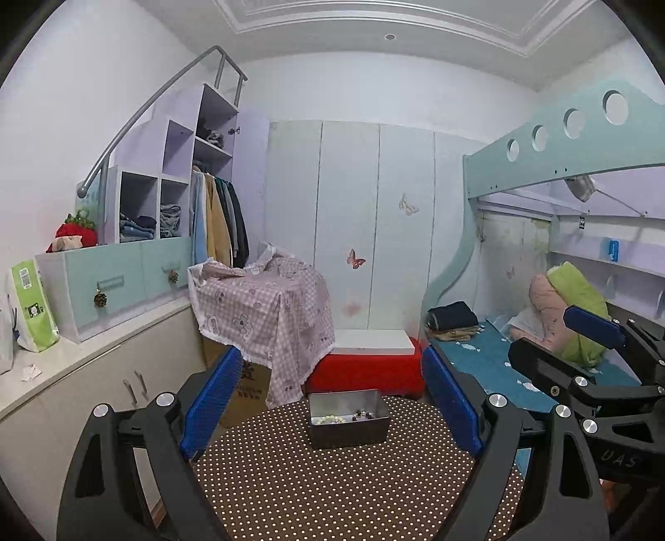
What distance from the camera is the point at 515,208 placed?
5.089 ft

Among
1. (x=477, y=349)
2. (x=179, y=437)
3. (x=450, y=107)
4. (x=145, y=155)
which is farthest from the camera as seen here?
(x=450, y=107)

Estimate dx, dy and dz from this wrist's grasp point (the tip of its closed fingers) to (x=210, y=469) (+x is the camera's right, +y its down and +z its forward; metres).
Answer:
(-0.210, 0.293, 0.184)

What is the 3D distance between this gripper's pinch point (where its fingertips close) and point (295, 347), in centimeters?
105.7

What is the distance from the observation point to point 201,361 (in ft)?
3.663

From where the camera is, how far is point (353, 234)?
1.719 meters

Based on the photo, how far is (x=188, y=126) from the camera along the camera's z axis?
100.7 cm

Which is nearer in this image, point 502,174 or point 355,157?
point 502,174

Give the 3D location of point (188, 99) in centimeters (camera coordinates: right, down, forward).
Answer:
(-82.3, -101.3, 102.2)

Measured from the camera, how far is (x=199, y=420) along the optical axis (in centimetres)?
7.3

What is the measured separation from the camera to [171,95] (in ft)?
3.337

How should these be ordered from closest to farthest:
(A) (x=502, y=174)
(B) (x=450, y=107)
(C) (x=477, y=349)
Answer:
(A) (x=502, y=174) < (C) (x=477, y=349) < (B) (x=450, y=107)

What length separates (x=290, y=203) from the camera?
1698 millimetres

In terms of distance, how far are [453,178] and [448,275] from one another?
27.59 inches

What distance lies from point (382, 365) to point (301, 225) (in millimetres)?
1055

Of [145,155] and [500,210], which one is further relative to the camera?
[500,210]

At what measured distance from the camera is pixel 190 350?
3.371ft

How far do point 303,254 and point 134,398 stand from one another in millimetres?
1369

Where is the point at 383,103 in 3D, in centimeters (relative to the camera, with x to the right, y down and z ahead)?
(36.7, -126.9, 153.7)

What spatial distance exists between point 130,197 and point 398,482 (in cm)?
139.2

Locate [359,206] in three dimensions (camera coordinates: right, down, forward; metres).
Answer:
(0.179, -0.482, 1.680)

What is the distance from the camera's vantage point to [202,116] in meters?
1.373

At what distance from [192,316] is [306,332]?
577 millimetres

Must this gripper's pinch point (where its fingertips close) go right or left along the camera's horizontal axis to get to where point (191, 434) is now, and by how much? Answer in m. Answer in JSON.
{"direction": "left", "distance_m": 0.047}

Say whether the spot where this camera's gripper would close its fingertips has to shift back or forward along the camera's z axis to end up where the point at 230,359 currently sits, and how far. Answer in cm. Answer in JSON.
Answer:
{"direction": "back", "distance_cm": 2.5}

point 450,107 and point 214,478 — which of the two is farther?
point 450,107

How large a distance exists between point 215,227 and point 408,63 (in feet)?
6.236
